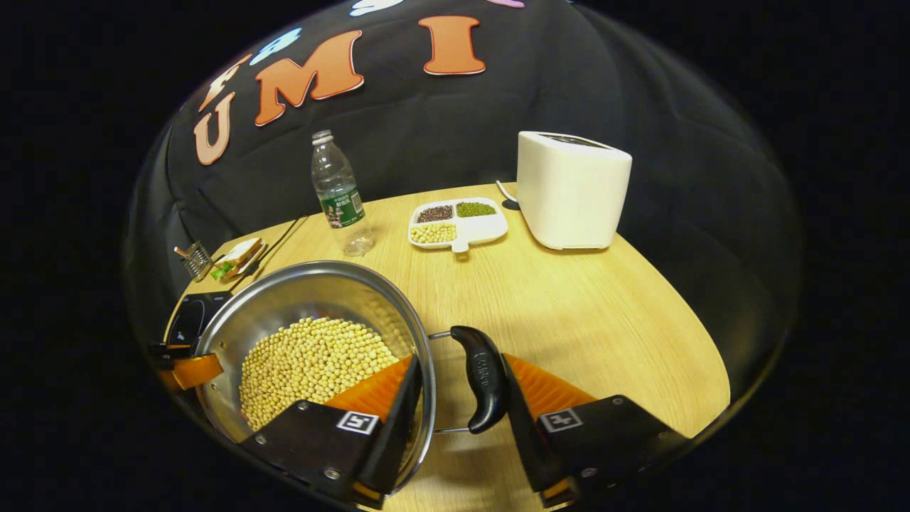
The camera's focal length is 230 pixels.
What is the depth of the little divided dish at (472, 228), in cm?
36.6
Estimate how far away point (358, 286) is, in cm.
18.5
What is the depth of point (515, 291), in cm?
25.6
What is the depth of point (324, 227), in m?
0.447
